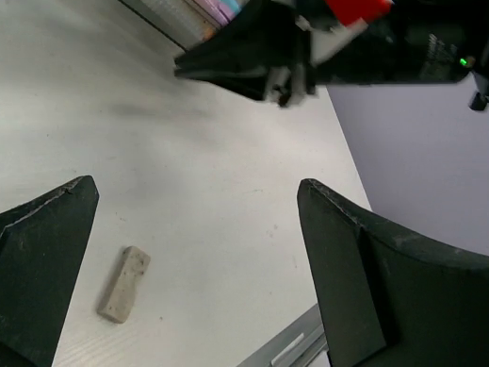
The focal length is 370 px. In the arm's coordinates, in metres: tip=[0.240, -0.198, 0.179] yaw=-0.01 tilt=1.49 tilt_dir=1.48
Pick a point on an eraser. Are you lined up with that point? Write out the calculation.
Eraser: pixel (123, 284)
Where the gripper would land, going straight down: (26, 261)
Gap right in the image: about 0.070 m
Gap up in the image: about -0.005 m
Image right, in the arm's axes = (cos(yaw), sin(yaw)) = (cos(-0.01), sin(-0.01)) = (1.000, -0.010)
Image up, in the arm's axes = (-sin(yaw), cos(yaw)) = (0.010, 1.000)
Move = gap right * image right + gap up * image up = 0.070 * (1.000, -0.010) + (-0.005) * (0.010, 1.000) = (0.070, -0.006) m
Target = tip + move = (0.240, -0.198) + (0.070, -0.006) = (0.310, -0.204) m
Length of the move = sqrt(0.070^2 + (-0.006)^2) = 0.070 m
Lined up (within 0.02 m)? 0.070 >= 0.02, so no
